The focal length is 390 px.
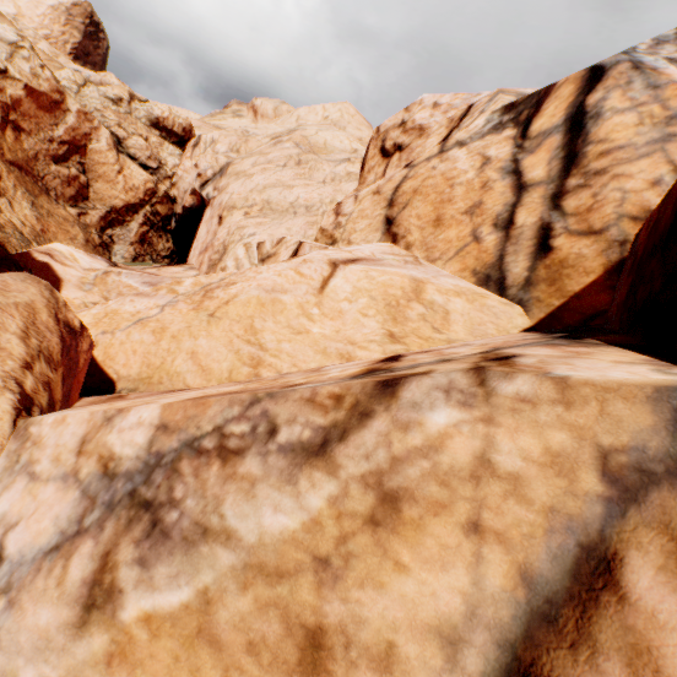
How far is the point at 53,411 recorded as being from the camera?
17.7 ft

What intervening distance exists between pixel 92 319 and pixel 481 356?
1004 centimetres

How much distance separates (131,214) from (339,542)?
25.6 m

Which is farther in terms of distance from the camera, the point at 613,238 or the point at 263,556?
the point at 613,238

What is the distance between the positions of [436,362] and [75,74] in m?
30.2

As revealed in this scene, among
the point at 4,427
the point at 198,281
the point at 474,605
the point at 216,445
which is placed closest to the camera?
the point at 474,605

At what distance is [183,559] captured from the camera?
2.87 m

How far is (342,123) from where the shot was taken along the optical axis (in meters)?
27.3

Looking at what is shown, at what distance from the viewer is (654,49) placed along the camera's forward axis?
1014cm

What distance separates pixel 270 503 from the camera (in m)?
2.92

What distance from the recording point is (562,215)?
349 inches

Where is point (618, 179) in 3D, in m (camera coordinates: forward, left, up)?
(8.13, -5.60, 3.20)

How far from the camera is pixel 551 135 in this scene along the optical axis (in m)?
9.87

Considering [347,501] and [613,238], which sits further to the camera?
[613,238]

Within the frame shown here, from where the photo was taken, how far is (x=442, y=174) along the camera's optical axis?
11969 mm

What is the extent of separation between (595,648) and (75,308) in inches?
559

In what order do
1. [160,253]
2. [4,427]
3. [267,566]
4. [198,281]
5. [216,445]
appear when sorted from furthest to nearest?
[160,253] > [198,281] > [4,427] > [216,445] > [267,566]

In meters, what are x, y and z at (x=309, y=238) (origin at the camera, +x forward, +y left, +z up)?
(15.68, 1.20, 4.05)

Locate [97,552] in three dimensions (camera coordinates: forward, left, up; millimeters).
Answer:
(3023, 1900, -1678)

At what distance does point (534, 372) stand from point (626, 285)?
3.02m

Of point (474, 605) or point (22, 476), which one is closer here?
point (474, 605)

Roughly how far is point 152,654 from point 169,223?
27.3 metres

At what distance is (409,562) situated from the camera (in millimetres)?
2763
